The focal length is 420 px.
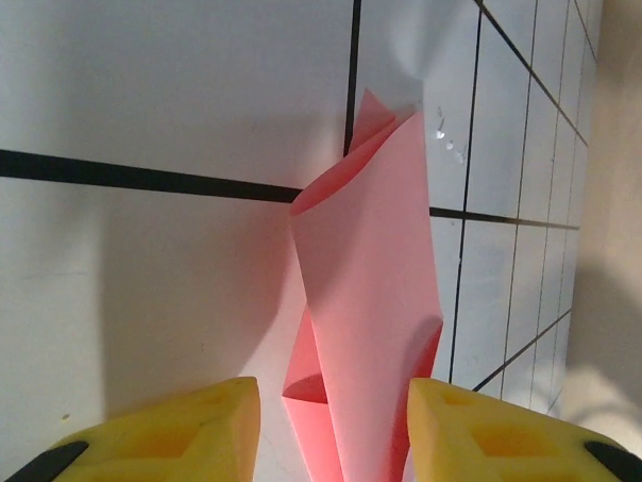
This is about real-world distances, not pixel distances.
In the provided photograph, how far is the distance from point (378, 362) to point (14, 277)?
0.344 ft

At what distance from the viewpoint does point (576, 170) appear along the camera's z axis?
0.45m

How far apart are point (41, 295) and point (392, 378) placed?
0.11m

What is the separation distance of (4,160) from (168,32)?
37 millimetres

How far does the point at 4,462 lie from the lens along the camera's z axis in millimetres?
64

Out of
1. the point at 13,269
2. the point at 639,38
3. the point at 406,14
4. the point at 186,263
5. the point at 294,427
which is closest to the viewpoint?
the point at 13,269

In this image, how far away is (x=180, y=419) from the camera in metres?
0.07

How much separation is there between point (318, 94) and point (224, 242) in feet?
0.16

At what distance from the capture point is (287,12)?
0.10 m

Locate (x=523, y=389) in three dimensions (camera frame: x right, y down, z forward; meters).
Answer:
(0.168, 0.123, 0.343)

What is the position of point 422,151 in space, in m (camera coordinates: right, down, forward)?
(0.039, -0.034, 0.159)

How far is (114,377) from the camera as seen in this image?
7.7 centimetres

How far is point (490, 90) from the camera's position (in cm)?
21.8

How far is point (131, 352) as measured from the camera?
0.08 metres

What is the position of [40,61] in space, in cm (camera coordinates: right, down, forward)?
(-4.2, -2.7, 6.4)

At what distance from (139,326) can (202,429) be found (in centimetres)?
2.4

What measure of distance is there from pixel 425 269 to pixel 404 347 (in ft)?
0.11

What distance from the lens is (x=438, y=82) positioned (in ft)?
0.56

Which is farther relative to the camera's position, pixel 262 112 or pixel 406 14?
pixel 406 14

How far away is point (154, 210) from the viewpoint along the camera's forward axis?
80mm

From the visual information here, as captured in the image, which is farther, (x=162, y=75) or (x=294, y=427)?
(x=294, y=427)

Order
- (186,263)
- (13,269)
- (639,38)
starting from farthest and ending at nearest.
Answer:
(639,38), (186,263), (13,269)

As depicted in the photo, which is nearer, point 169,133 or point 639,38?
point 169,133
